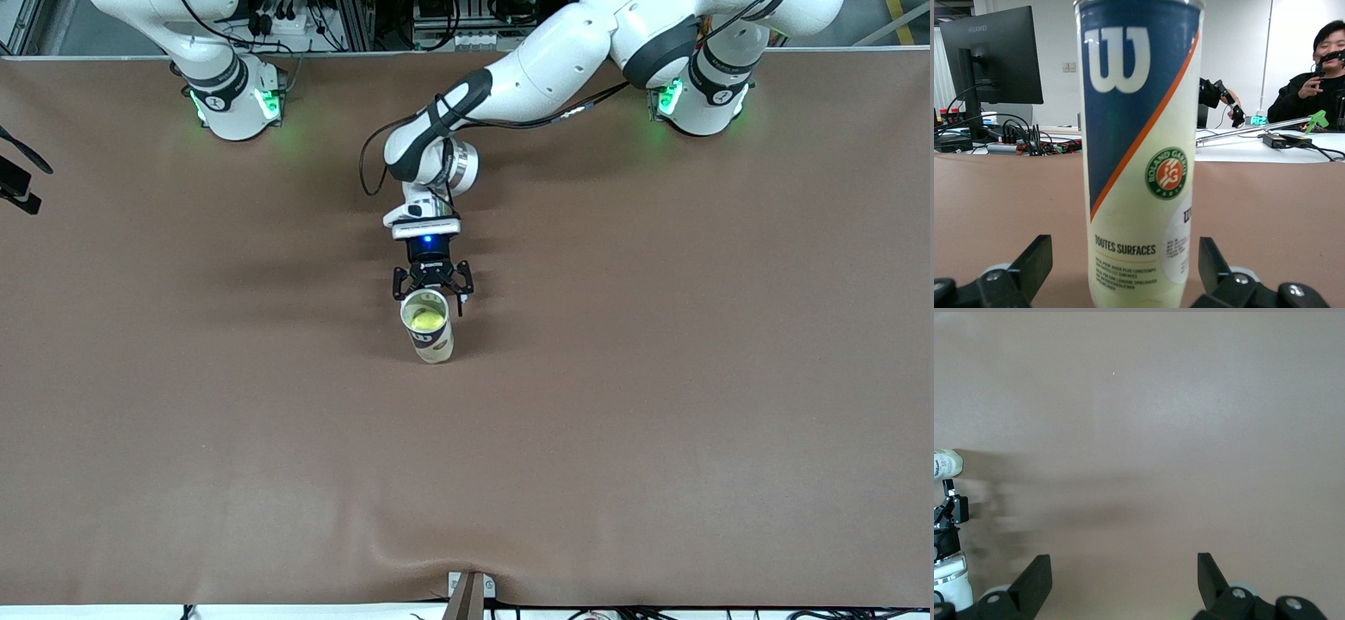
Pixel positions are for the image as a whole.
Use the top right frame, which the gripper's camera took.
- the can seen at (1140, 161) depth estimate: 0.131 m.
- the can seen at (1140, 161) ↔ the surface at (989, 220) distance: 0.288 m.
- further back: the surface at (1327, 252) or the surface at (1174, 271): The surface at (1327, 252).
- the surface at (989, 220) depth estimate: 0.323 m.
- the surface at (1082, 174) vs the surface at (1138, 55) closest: The surface at (1138, 55).
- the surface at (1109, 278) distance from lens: 0.151 m.
